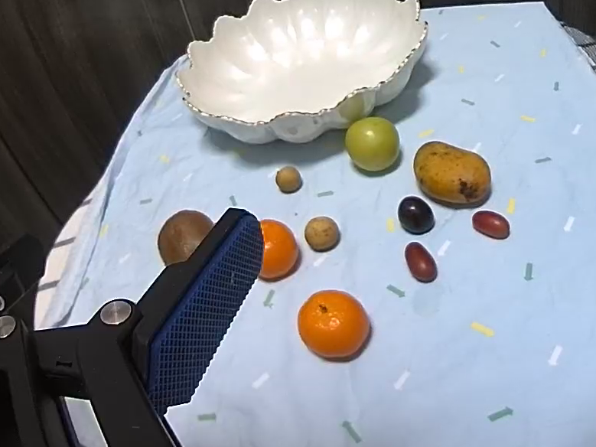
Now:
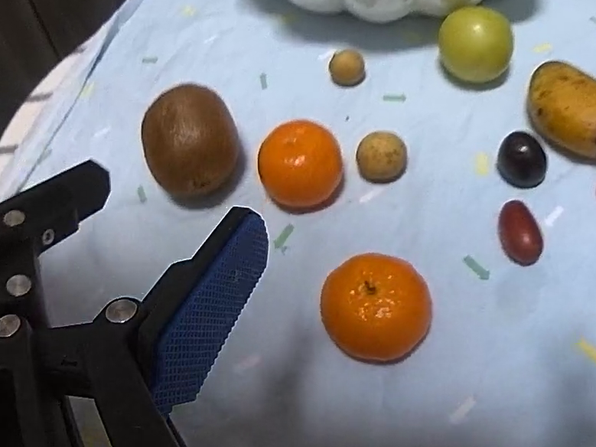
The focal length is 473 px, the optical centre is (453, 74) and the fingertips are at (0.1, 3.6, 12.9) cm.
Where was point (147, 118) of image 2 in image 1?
[161, 238]
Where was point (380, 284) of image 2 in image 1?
[328, 305]
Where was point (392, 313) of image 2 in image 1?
[340, 321]
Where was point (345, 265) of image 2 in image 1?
[308, 301]
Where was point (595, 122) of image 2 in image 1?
[457, 179]
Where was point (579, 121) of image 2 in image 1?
[446, 180]
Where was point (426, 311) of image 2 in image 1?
[365, 320]
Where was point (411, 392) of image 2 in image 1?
[367, 375]
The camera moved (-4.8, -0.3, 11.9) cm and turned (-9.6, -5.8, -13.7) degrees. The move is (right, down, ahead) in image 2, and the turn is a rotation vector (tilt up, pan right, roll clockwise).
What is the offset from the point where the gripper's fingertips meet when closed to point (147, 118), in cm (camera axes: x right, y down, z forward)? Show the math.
Match in image 1: (161, 238)
Lens distortion: too large to triangulate
Depth by eye ~ 21.2 cm
Right of the camera ~ -16.3 cm
Down from the camera ~ 2.3 cm
From the fingertips = (right, down, depth) - fingertips = (-16.3, 2.3, 21.2) - (0.1, 3.6, 12.9) = (-16.4, -1.3, 8.3) cm
Between the fingers? no
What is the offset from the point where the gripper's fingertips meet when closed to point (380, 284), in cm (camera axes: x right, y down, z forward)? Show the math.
Match in image 1: (328, 305)
Lens distortion: too large to triangulate
Depth by eye ~ 16.9 cm
Right of the camera ~ -2.8 cm
Down from the camera ~ 8.1 cm
From the fingertips = (right, down, depth) - fingertips = (-2.8, 8.1, 16.9) - (0.1, 3.6, 12.9) = (-2.9, 4.5, 4.0) cm
Between the fingers? no
